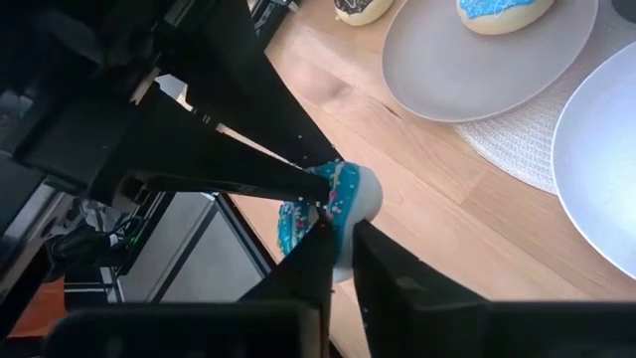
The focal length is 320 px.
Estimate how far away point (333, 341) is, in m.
0.34
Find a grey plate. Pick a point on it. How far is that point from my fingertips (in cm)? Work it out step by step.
Where the fingertips would meet: pixel (348, 232), depth ≈ 10.9 cm
Grey plate: pixel (462, 75), depth ≈ 32.0 cm
Forward = object depth − fingertip depth = 32.0 − 10.9 = 21.1 cm
Right of the fingertips ≈ 13.5 cm
Down from the fingertips ≈ -12.1 cm
Straight-line distance = √(forward² + right² + down²) = √(21.1² + 13.5² + (-12.1)²) = 27.8 cm
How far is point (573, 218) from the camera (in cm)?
22.3
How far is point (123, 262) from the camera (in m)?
0.63
